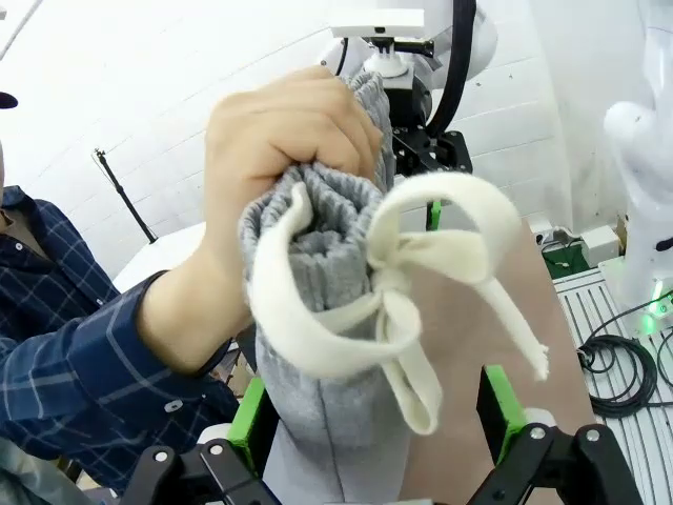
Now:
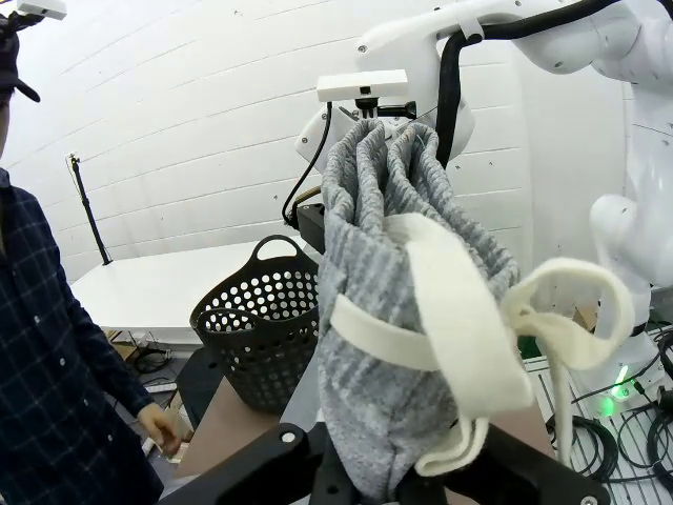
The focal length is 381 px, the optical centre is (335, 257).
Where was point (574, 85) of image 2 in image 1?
out of view
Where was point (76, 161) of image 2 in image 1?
[101, 154]
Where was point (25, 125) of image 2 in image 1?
[45, 133]
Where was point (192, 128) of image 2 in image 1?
[208, 96]
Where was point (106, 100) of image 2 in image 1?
[117, 89]
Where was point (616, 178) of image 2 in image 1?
[642, 78]
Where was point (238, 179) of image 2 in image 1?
hidden
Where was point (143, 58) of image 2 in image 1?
[143, 41]
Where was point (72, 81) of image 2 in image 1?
[79, 80]
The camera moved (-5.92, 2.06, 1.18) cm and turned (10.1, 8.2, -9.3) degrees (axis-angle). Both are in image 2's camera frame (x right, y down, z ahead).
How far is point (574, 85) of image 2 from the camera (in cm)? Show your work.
Match in image 1: out of view, so can't triangulate
Depth ≈ 127.7 cm
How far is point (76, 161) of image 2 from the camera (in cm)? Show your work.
Match in image 1: (101, 154)
Lens distortion: too large to triangulate
Depth ≈ 137.6 cm
